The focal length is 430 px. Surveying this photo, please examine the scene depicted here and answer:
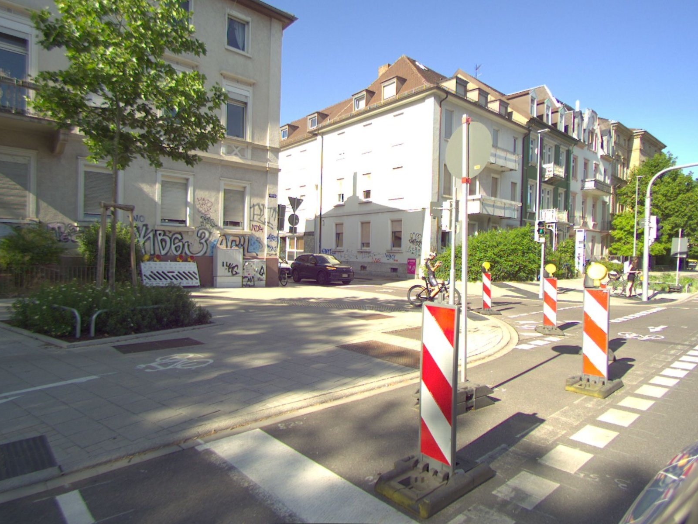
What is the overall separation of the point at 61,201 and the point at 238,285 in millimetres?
6842

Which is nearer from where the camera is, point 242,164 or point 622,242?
point 242,164

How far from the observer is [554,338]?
878 centimetres

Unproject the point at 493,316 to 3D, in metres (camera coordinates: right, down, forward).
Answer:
(3.87, 1.41, 11.88)

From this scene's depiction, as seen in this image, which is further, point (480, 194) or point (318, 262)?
point (480, 194)

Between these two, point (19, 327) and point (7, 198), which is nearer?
point (19, 327)

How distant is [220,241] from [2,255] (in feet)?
24.2

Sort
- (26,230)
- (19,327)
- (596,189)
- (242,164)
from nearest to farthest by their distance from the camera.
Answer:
(19,327), (26,230), (242,164), (596,189)

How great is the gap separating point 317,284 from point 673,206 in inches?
1730

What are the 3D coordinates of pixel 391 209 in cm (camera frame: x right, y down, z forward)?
(290, -346, 3003)

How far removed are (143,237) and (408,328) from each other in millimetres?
10814

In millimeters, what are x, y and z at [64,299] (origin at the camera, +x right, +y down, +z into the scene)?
(-4873, 622, 7173)

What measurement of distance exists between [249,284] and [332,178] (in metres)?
19.0

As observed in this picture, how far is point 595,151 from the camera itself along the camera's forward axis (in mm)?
46854

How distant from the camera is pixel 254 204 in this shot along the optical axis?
18.4 meters

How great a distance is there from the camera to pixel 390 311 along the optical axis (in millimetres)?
11706

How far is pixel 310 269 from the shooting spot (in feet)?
78.6

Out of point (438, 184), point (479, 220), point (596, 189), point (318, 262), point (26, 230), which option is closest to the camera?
point (26, 230)

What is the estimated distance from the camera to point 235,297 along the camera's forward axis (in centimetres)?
1322

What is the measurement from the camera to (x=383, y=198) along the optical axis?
101 ft

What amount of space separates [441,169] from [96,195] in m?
20.1

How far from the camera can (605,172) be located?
4934 centimetres

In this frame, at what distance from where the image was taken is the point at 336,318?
396 inches
